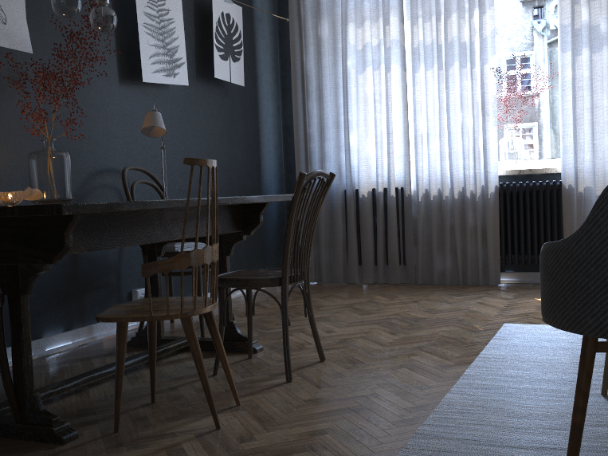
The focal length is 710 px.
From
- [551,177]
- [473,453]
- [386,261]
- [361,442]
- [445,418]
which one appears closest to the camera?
[473,453]

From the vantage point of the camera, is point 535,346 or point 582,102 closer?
point 535,346

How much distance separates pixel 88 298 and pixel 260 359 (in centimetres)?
116

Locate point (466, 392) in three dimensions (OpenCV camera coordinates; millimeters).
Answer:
(571, 578, 2459)

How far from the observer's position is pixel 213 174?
7.57ft

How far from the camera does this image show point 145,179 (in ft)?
13.2

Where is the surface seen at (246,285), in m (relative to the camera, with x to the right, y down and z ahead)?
(-0.23, 0.23, 2.80)

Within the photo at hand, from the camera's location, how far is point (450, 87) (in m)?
5.09

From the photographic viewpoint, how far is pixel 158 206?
228 cm

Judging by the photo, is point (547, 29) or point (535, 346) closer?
point (535, 346)

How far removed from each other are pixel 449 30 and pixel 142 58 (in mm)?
2258

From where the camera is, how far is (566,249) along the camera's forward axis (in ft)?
5.60

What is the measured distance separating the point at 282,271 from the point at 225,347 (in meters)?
0.73

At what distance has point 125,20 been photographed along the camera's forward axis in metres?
4.11

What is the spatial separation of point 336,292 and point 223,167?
1.21 m

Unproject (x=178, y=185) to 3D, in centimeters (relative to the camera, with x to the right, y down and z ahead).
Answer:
(-80, -27, 455)

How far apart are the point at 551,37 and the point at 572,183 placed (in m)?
1.17

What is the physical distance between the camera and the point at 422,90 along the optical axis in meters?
5.22

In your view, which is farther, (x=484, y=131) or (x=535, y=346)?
(x=484, y=131)

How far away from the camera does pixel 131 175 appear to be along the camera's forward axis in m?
4.13

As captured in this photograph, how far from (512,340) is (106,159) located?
234 cm

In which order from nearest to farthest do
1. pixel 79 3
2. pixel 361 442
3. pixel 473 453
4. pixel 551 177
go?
pixel 473 453 → pixel 361 442 → pixel 79 3 → pixel 551 177

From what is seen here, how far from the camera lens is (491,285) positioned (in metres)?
5.06
